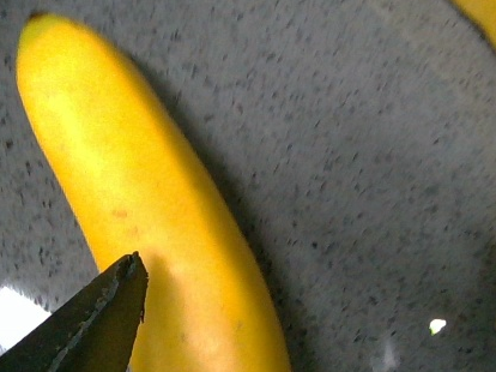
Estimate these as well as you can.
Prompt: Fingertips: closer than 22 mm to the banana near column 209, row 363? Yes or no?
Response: no

